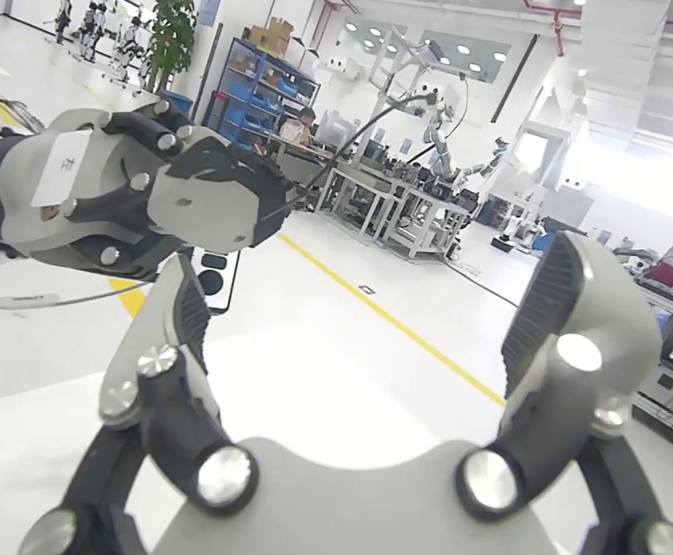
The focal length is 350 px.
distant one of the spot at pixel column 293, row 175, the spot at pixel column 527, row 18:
spot at pixel column 527, row 18
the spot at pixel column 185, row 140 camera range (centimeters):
15.7
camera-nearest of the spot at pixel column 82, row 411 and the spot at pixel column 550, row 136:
spot at pixel column 82, row 411
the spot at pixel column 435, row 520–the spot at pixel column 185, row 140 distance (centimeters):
16.4
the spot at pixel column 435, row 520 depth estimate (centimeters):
5.7
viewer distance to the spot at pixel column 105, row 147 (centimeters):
15.8
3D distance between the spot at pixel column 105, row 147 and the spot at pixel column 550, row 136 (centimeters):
707.9
